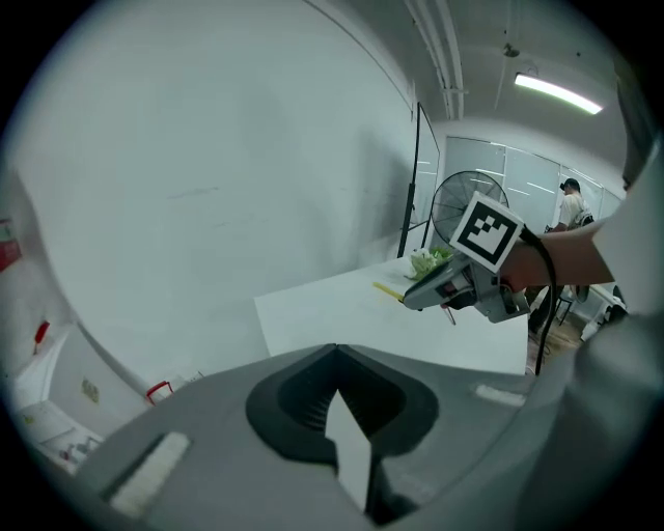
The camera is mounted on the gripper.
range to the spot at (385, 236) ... 1.53 meters.
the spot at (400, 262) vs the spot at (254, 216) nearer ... The spot at (254, 216).
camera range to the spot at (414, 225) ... 1.08 meters.
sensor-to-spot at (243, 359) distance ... 0.65 meters.
